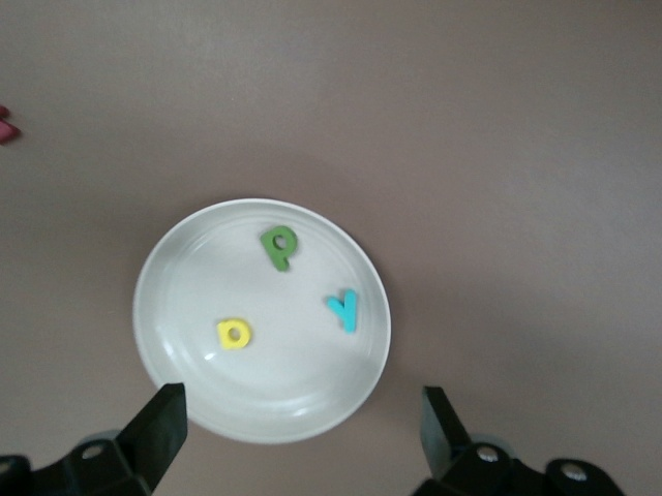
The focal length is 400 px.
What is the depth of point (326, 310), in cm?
32.3
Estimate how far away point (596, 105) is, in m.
0.285
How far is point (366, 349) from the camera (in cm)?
31.7
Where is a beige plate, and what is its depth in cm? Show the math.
Position in the image: (196, 278)
Endpoints: (171, 229), (354, 412)
Size in pixels = sqrt((354 - 171)^2 + (412 - 229)^2) = 259 px
True size: about 20.0 cm
Depth = focal length * true size / size in pixels = 400 * 20.0 / 259 = 30.9 cm
